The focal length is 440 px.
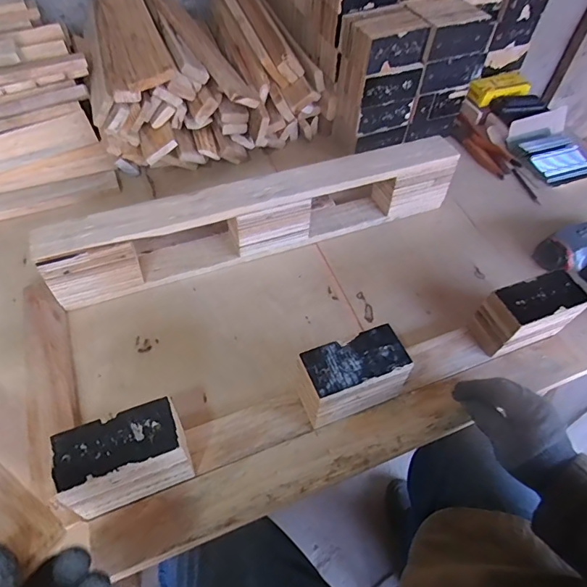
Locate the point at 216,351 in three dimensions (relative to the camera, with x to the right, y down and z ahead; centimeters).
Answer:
(-10.9, 8.2, 61.7)

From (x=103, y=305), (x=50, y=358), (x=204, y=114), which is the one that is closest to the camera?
(x=50, y=358)

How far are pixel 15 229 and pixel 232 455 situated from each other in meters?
0.529

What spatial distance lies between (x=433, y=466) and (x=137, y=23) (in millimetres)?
882

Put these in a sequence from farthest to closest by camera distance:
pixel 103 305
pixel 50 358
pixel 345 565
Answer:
pixel 345 565 > pixel 103 305 > pixel 50 358

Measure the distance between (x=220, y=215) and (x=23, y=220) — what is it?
1.218 ft

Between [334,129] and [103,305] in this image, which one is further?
[334,129]

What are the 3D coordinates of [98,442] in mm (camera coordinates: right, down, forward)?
(-188, 144, 422)

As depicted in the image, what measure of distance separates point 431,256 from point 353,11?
0.417 meters

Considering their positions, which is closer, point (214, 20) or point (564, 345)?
point (564, 345)

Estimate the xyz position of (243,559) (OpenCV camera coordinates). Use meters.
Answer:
(-0.058, 0.305, 0.501)

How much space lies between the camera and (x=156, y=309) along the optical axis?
64.0 cm

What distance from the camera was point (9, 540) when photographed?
27.4 centimetres

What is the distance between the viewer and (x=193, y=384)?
1.905 ft

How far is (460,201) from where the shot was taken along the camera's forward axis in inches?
31.22

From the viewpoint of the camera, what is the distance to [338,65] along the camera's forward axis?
30.27 inches

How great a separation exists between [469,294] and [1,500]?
0.635 meters

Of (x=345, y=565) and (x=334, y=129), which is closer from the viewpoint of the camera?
(x=334, y=129)

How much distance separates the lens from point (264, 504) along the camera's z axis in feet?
1.572

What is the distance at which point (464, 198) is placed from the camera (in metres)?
0.797

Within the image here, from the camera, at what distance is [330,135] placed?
34.78 inches

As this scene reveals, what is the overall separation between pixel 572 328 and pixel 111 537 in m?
0.657

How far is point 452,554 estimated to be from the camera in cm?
48.8
